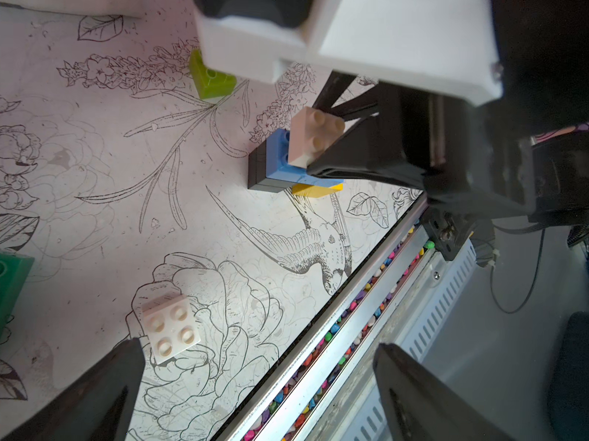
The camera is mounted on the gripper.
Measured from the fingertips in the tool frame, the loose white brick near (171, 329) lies 62 mm left, 55 mm down and 58 mm forward.
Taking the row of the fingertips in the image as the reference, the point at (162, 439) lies below it.
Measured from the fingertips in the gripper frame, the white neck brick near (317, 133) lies 36 mm right, 61 mm up and 101 mm forward.
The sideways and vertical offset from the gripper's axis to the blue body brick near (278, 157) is 13 mm right and 43 mm up.
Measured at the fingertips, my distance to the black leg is 146 mm.
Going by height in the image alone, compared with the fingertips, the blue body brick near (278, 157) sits higher.
